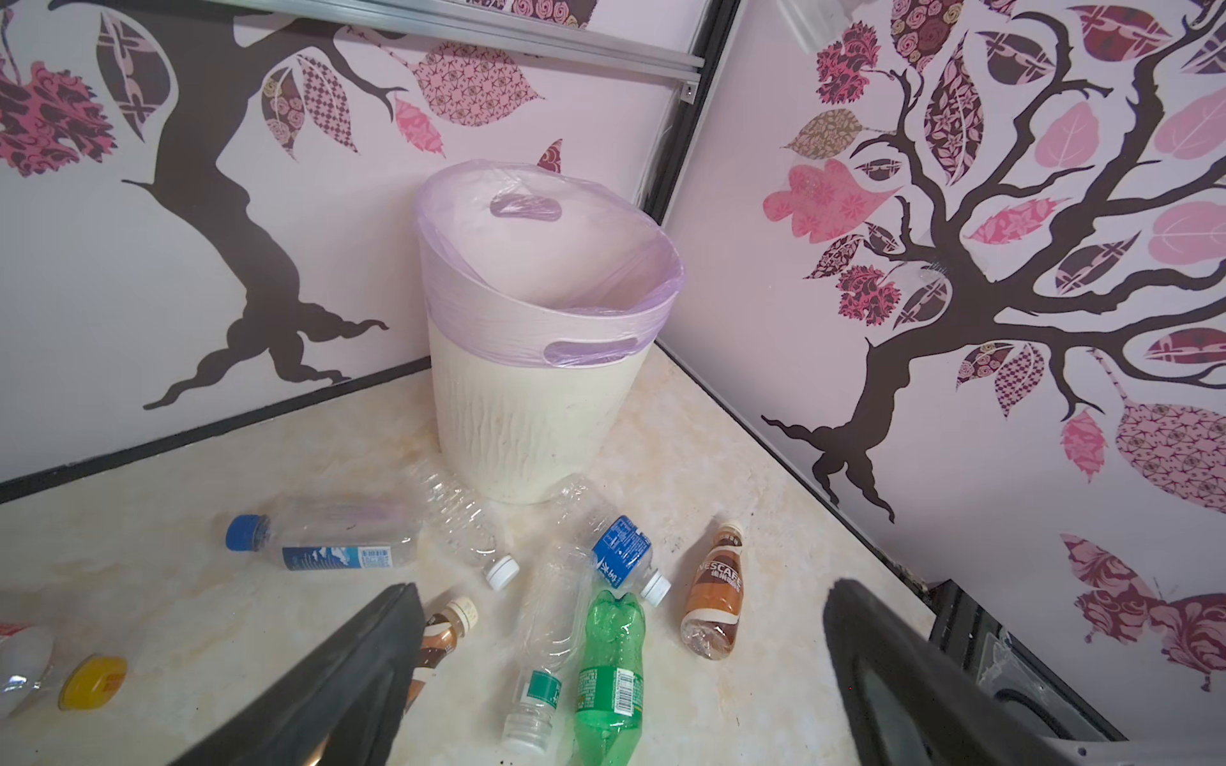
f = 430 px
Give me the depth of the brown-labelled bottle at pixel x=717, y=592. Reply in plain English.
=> The camera is 475 mm from the brown-labelled bottle at pixel x=717, y=592.
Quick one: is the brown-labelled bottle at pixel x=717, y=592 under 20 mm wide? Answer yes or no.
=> no
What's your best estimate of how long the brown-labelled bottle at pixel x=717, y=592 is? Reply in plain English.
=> That's around 160 mm.
